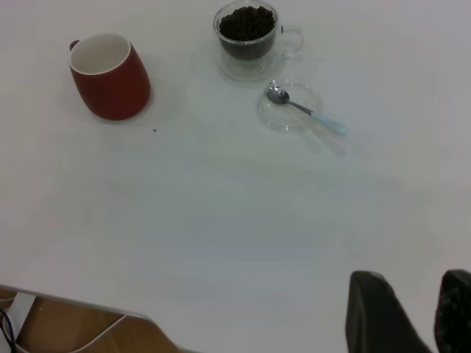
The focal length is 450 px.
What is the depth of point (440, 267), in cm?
46.2
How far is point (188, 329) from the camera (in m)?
0.452
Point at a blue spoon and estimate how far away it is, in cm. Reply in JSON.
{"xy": [328, 123], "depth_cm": 57.1}
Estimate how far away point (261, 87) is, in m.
0.615
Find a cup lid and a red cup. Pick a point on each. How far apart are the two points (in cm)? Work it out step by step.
Cup lid: pixel (282, 119), depth ≈ 58.4 cm
Red cup: pixel (111, 81), depth ≈ 55.7 cm
Difference in the image plane ≈ 21.9 cm
Depth difference = 58.4 − 55.7 = 2.7 cm
Distance = √(difference in the image plane² + depth difference²) = √(21.9² + 2.7²) = 22.1 cm
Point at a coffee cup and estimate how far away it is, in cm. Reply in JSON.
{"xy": [250, 47], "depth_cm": 57.3}
